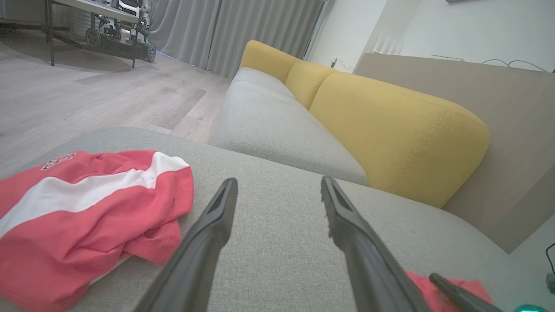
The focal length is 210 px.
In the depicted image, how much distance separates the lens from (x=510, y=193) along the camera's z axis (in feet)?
2.124

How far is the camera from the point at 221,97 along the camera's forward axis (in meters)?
2.263

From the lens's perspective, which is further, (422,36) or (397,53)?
(397,53)

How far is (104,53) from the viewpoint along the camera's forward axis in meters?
2.039

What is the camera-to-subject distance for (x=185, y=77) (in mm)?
2421

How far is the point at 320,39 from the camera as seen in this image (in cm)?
289.7

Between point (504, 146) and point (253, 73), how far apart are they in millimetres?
1924

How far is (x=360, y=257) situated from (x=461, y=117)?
0.833 m

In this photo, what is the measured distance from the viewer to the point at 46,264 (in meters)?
0.134

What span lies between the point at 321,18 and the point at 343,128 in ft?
9.330

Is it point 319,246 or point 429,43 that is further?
point 429,43

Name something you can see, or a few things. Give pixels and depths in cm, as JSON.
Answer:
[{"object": "sofa", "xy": [390, 130], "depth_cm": 79.6}, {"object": "jersey", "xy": [86, 207], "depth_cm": 17.0}]

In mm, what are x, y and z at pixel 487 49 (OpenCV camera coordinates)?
(1067, -596, 1023)

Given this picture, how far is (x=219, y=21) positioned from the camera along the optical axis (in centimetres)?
309.4

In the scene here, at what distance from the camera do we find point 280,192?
0.367 m

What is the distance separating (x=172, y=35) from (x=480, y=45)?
3600 millimetres

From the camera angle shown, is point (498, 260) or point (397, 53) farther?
point (397, 53)

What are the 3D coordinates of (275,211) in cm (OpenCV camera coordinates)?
(-0.5, 6.8, 31.5)
